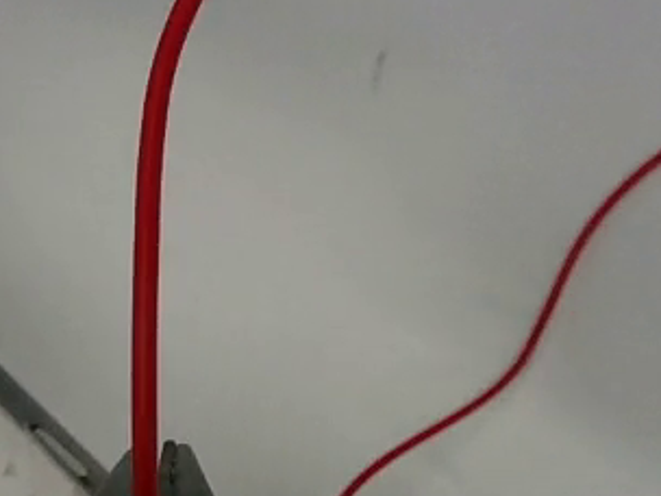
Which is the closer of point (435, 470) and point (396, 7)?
point (435, 470)

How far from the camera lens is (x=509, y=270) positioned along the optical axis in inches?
10.46

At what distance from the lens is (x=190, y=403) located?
315mm

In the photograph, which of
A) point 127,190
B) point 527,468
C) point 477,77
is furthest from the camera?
point 127,190

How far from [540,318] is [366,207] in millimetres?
68

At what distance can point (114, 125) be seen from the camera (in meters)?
0.36

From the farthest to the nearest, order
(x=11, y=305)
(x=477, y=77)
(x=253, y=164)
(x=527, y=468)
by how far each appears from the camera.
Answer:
(x=11, y=305), (x=253, y=164), (x=477, y=77), (x=527, y=468)

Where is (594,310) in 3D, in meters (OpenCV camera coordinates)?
(0.072, 0.018, 0.252)

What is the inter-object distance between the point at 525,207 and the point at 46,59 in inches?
9.10

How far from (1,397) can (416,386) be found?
0.20m

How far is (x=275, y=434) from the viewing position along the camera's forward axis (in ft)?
0.97

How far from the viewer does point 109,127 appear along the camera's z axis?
1.177ft

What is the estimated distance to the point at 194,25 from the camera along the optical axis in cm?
34.3

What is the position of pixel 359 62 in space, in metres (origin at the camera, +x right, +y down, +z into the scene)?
(0.009, -0.062, 0.304)

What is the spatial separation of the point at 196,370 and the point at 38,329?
0.301ft

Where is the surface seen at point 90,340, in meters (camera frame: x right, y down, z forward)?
(-0.099, 0.038, 0.346)

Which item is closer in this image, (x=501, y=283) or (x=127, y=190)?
(x=501, y=283)

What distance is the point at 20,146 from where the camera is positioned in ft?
1.27

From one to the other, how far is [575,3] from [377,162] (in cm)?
7.2

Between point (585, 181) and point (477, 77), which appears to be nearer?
point (585, 181)

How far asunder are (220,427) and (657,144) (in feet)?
0.54

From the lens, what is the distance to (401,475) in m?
0.27

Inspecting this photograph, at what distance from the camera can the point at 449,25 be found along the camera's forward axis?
28.9 cm
